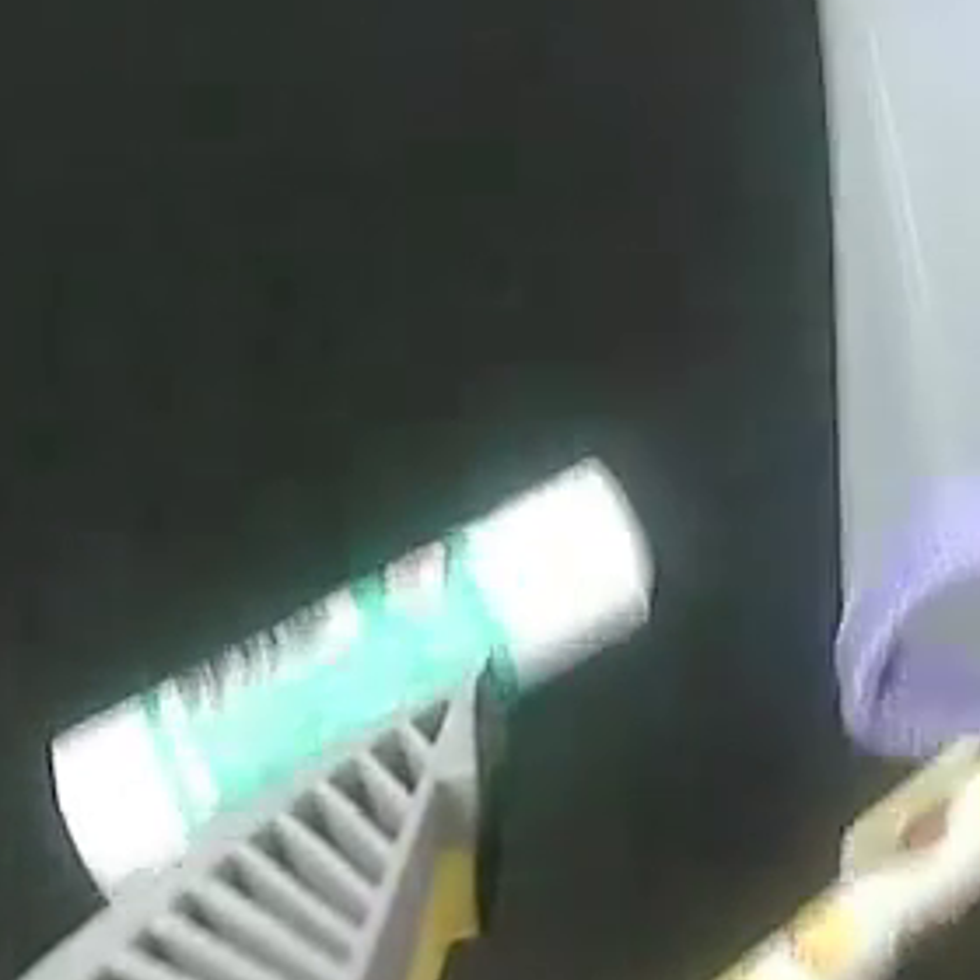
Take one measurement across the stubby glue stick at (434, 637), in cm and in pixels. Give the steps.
Physical size: about 9.6 cm
Edges: (68, 830), (642, 529)
Apparent size = sqrt((642 - 68)^2 + (830 - 529)^2) = 648 px
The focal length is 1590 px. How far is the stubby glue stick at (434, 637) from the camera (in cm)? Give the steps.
Distance = focal length * physical size / apparent size = 1590 * 9.6 / 648 = 23.6 cm
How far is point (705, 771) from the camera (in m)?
0.230
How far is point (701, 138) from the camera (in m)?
0.302
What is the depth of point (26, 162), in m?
0.315
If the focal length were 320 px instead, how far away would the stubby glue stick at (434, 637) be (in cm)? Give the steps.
Distance = focal length * physical size / apparent size = 320 * 9.6 / 648 = 4.7 cm
